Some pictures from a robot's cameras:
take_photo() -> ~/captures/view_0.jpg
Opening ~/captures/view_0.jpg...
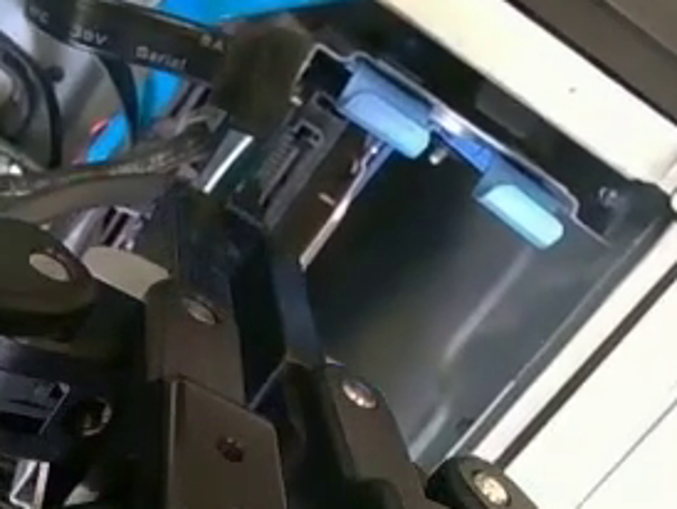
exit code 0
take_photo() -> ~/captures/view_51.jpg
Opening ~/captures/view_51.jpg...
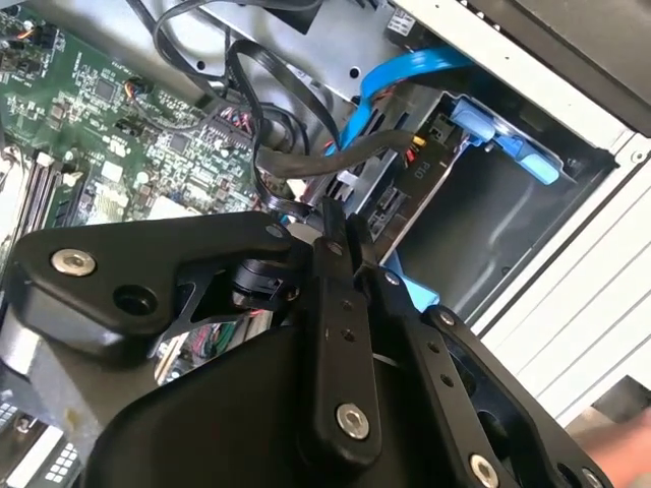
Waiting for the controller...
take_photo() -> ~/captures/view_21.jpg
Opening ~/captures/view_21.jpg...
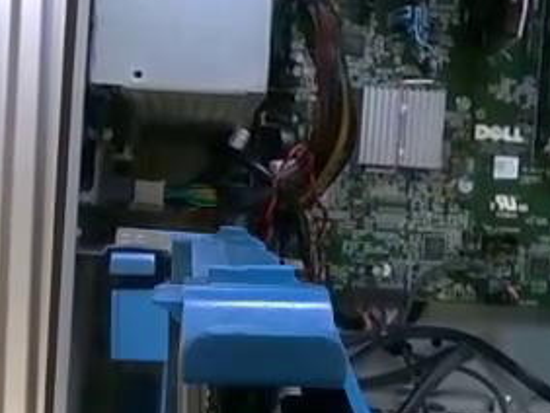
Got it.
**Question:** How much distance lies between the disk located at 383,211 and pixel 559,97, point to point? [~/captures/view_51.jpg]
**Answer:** In the real scene, the disk located at 383,211 and pixel 559,97 are separated by 7.5 centimeters, point to point.

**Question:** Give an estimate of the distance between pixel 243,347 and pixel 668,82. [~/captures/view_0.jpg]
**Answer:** The 3D distance between pixel 243,347 and pixel 668,82 comes to 8.1 centimeters.

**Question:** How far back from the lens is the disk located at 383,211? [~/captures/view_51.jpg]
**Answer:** The disk located at 383,211 sits 17.2 centimeters from the camera.

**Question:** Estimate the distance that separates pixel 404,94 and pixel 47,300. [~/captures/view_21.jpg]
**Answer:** Taking depth into account, pixel 404,94 and pixel 47,300 are 22.7 centimeters apart.

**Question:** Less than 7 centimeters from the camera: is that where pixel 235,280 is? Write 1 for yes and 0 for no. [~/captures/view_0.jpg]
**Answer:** 0

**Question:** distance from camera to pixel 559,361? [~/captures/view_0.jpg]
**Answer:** The distance between the lens and pixel 559,361 is 18.7 centimeters.

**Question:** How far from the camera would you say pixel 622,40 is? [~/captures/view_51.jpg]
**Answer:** The z-distance from the camera to pixel 622,40 is 12.7 centimeters.

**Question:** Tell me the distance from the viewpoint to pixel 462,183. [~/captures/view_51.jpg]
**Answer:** Pixel 462,183 has a depth from the camera of 25.3 centimeters.

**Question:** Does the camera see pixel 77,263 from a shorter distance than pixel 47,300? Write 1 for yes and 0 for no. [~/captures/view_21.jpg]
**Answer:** 1

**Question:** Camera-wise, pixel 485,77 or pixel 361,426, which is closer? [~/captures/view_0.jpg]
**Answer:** Out of pixel 485,77 and pixel 361,426, closest to the camera is pixel 361,426.

